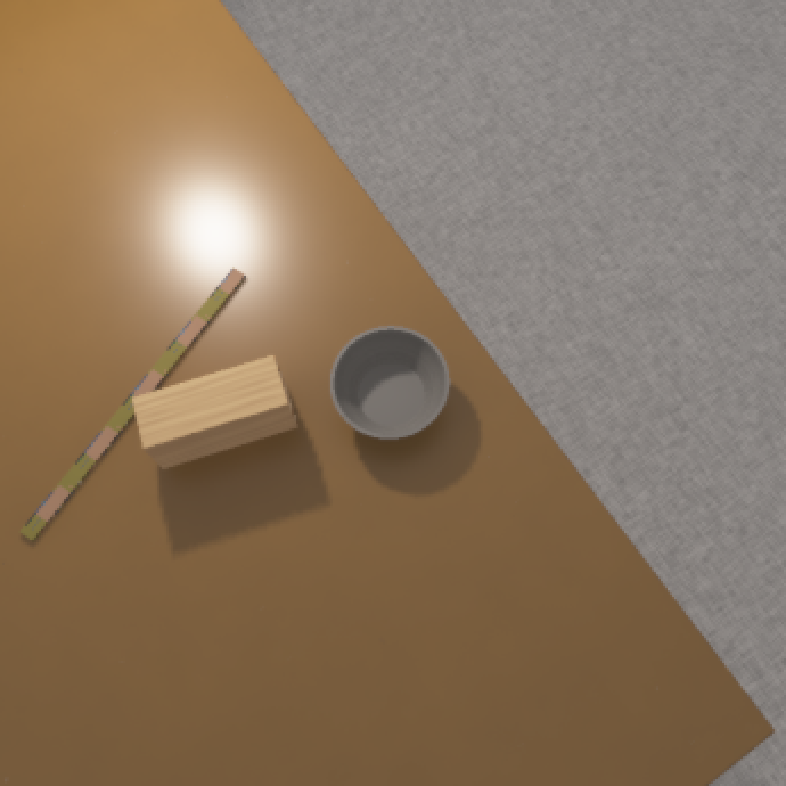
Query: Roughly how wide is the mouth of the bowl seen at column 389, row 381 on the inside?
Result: 9.2 cm.
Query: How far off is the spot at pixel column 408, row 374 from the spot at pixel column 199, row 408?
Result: 18.0 cm.
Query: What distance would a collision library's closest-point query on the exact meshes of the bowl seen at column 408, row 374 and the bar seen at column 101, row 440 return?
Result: 12.8 cm.
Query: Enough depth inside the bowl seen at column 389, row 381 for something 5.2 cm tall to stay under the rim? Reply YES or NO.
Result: NO.
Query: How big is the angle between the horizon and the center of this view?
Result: 71 degrees.
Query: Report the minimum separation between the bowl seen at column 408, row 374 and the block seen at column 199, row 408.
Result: 3.4 cm.
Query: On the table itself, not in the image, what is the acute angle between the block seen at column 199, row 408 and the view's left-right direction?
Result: 18 degrees.
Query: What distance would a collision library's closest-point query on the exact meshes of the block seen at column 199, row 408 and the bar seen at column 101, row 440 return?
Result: 1.6 cm.
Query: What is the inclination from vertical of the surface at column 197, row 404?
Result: 90 degrees.
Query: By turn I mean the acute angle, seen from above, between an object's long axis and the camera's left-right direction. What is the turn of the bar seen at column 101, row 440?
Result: 56 degrees.
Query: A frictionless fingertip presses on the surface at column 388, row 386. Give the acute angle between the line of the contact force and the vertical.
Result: 0 degrees.
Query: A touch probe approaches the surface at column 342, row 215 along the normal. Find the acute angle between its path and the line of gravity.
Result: 0 degrees.
